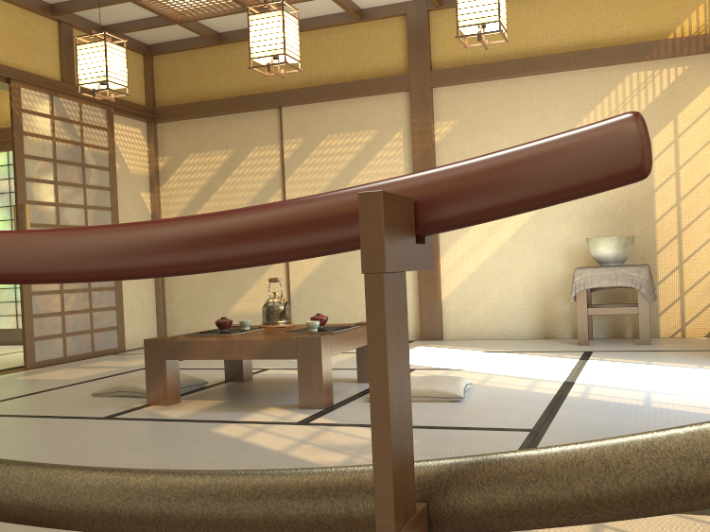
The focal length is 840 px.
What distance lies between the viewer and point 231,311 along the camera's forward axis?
26.9 ft

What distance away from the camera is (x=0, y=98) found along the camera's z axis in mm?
9044

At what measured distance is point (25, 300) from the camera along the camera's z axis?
6409mm

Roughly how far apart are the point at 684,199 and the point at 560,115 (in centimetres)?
121

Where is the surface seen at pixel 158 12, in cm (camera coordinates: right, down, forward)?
(-166, -214, 706)

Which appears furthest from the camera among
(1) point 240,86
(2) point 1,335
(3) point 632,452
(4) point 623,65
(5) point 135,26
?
(2) point 1,335

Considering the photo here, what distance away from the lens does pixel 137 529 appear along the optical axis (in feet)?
2.74

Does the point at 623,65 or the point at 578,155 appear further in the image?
the point at 623,65

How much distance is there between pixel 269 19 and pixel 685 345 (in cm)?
377

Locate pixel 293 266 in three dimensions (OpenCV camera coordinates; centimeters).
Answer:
(-58, 0, 794)

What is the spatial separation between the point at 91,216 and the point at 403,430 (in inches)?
276

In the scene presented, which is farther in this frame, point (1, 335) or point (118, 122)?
point (1, 335)

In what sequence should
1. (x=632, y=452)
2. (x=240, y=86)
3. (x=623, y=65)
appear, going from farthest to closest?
1. (x=240, y=86)
2. (x=623, y=65)
3. (x=632, y=452)

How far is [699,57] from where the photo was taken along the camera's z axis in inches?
266

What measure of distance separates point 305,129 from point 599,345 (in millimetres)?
3315

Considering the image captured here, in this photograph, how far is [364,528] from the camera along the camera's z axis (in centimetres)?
76

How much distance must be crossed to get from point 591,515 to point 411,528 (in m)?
0.15

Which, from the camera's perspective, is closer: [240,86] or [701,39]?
[701,39]

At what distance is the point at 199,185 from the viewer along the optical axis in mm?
8281

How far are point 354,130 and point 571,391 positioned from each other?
4.09 m

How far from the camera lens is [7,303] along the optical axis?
9087 millimetres

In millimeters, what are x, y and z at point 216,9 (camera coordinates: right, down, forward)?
(-1193, -2209, 7245)

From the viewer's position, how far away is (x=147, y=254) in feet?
2.71
